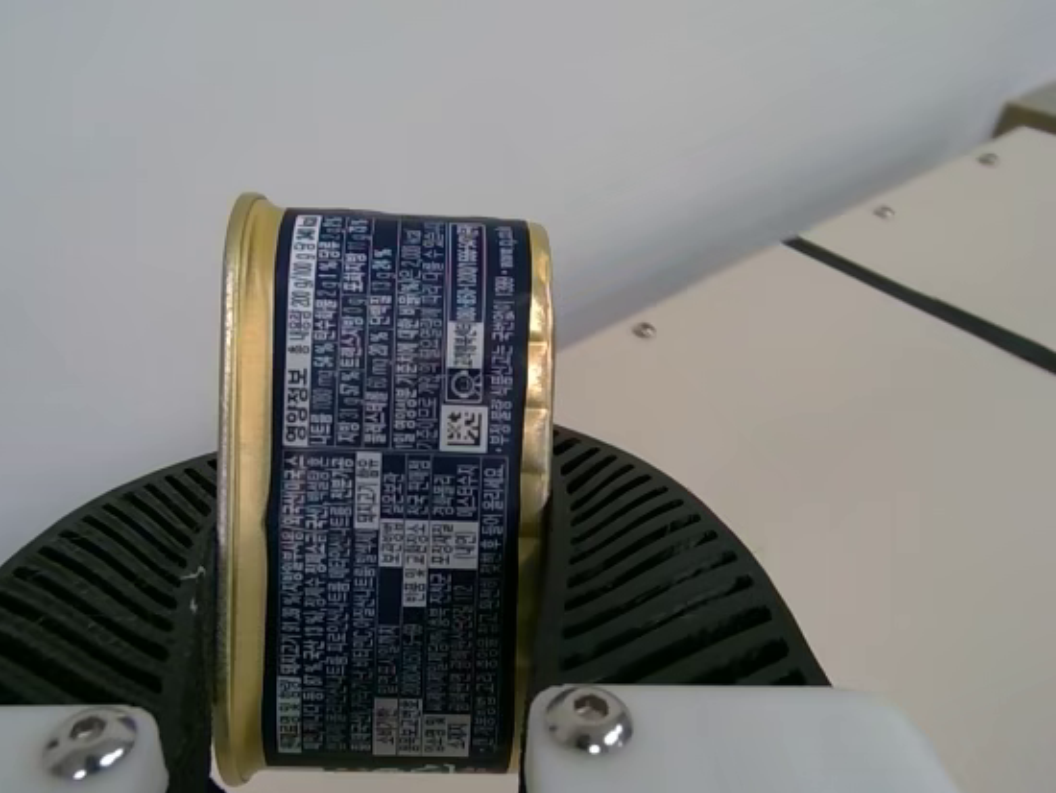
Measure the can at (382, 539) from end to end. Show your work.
Physical size ~ 8.1 cm
Edges: (377, 768), (390, 215)
Size in pixels = sqrt((390 - 377)**2 + (768 - 215)**2) = 553 px
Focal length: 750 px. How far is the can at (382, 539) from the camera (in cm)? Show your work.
Depth = focal length * physical size / size in pixels = 750 * 8.1 / 553 = 11.0 cm
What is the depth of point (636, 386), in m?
0.484
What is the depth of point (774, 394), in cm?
46.8
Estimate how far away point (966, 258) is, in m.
0.521
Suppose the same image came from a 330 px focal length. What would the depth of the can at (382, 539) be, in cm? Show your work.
Depth = focal length * physical size / size in pixels = 330 * 8.1 / 553 = 4.8 cm
